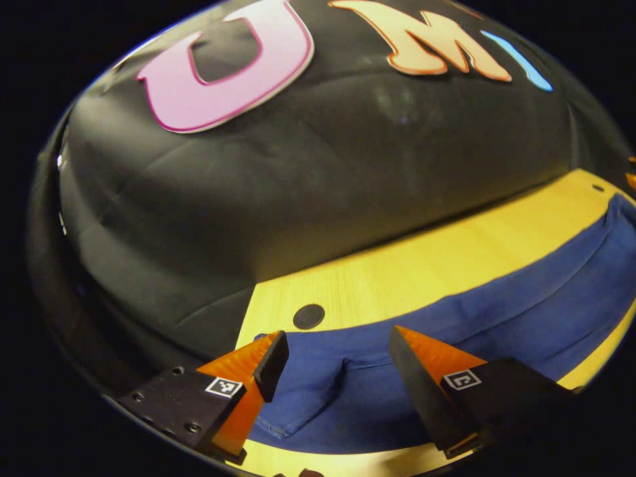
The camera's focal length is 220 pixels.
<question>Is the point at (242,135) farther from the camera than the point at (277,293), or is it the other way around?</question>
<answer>the point at (277,293)</answer>
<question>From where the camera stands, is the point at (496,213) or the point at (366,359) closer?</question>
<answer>the point at (366,359)</answer>
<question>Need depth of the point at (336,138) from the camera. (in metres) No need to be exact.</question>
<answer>0.31 metres</answer>
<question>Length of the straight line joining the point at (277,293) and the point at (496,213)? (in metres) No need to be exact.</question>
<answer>0.50 metres</answer>
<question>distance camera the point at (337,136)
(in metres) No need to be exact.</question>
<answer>0.31 metres</answer>
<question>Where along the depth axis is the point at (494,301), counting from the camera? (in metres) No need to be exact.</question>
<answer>0.18 metres</answer>
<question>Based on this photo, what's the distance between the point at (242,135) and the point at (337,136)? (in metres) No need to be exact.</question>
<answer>0.16 metres</answer>
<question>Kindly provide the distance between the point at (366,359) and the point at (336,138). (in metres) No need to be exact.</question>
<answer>0.36 metres</answer>
